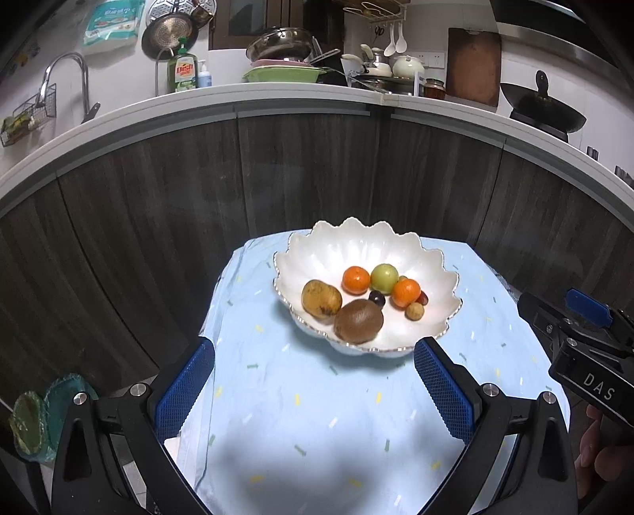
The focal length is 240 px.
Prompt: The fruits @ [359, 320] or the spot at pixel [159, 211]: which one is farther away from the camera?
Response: The spot at pixel [159, 211]

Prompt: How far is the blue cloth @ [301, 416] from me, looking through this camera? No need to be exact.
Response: 24 centimetres

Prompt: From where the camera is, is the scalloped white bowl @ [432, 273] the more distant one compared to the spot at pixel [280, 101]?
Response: No

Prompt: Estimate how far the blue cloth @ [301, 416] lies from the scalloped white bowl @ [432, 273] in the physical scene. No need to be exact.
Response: 30 centimetres

